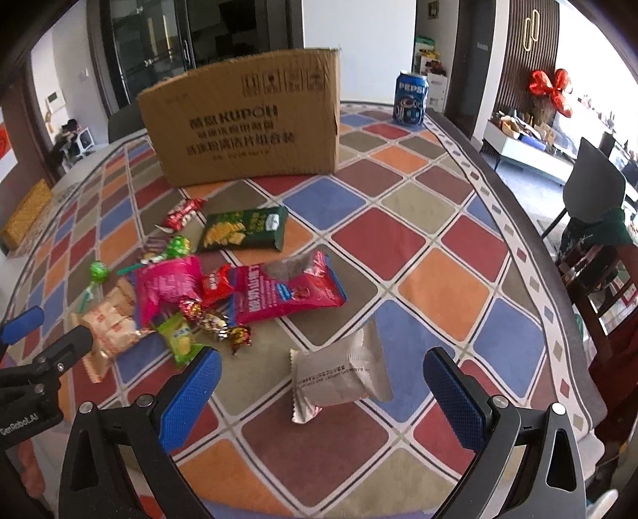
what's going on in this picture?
a tiled-pattern table holds a cardboard box, a drink can and a bunch of wrapped sweets and snacks, with black and blue gripper jaws in the foreground.

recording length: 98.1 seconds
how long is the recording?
the recording is 98.1 seconds long.

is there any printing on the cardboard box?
yes, there is.

Does the surface at (457, 210) or the surface at (294, 350) sit farther from the camera?
The surface at (457, 210)

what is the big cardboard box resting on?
it's on the table with the colourful diamond pattern.

What is the distance between the camera and the surface at (176, 189)?
0.285 m

Does the camera see the blue soda can at pixel (411, 98) at a greater distance than the surface at (213, 85)?
Yep

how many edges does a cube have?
a cube has 12 edges.

How much extra depth does the dark green chip packet at pixel (243, 230) have over the silver-grey packet at pixel (339, 377)?
0.098 m

